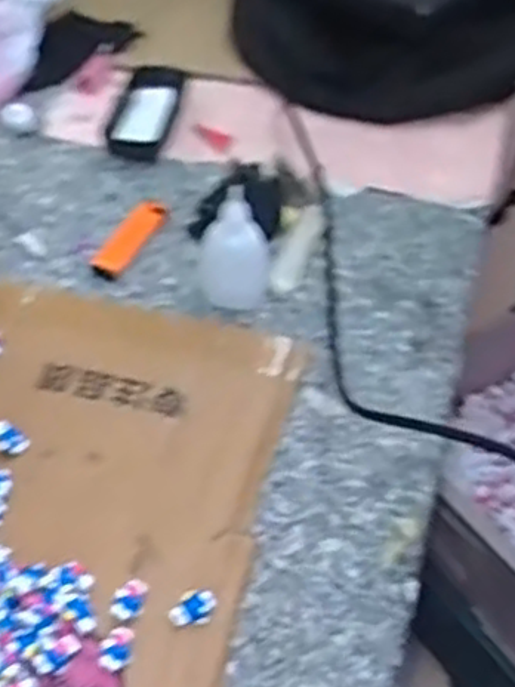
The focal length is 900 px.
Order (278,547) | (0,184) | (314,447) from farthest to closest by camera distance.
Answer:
(0,184) → (314,447) → (278,547)

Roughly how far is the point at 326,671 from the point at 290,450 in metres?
0.142

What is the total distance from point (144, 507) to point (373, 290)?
0.237 m

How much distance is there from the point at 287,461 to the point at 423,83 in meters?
0.387

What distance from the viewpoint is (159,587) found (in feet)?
1.525

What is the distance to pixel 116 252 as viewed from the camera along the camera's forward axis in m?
0.650

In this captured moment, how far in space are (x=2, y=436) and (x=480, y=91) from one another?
1.674 feet

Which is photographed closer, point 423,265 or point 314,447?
point 314,447

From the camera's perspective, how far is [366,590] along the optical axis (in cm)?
48.0

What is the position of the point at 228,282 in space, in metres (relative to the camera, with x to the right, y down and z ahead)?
(-0.020, -0.041, 0.612)

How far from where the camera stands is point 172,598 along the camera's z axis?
46.1 cm

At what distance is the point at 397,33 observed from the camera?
2.502 ft

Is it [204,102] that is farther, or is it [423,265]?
[204,102]

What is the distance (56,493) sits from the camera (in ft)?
1.705

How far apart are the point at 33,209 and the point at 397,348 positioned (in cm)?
30.4

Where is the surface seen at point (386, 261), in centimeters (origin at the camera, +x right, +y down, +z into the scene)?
(9.2, -5.8, 66.6)

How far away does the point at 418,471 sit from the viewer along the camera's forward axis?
53.4cm

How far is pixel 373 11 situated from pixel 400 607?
51.7cm

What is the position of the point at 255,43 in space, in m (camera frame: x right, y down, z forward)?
(-0.004, -0.265, 0.827)

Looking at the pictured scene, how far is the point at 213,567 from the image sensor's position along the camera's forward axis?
0.477 meters

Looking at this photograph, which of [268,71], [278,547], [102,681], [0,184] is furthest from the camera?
[268,71]

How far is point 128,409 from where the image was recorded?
1.799 feet

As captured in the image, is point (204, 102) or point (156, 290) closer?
point (156, 290)
